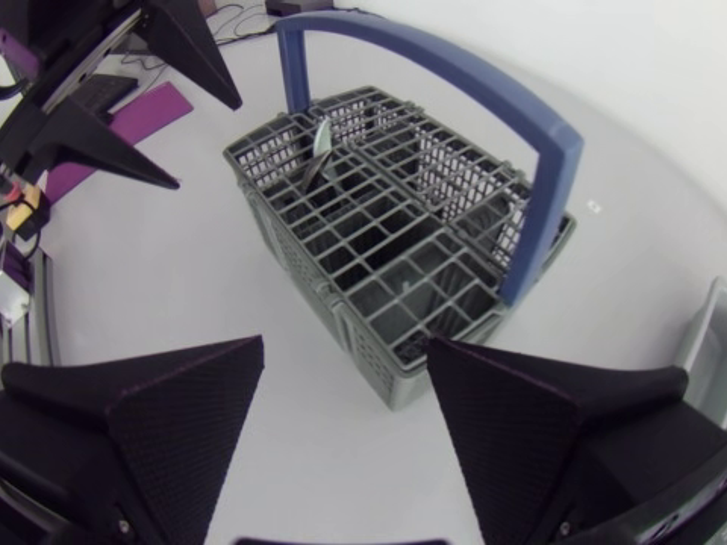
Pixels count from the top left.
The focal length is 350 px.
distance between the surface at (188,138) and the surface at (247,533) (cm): 52.9
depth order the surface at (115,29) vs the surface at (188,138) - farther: surface at (188,138)
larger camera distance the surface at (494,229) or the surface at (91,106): surface at (91,106)
